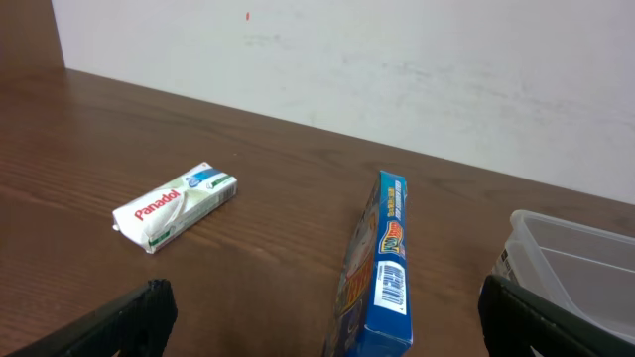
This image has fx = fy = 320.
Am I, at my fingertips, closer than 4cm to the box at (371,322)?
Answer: No.
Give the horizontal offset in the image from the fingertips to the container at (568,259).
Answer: 24.4cm to the right, more or less.
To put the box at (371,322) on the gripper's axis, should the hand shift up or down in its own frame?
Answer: The gripper should go down.
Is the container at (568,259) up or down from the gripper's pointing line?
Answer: It's down.
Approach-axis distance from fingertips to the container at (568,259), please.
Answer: 17.6cm from the fingertips.
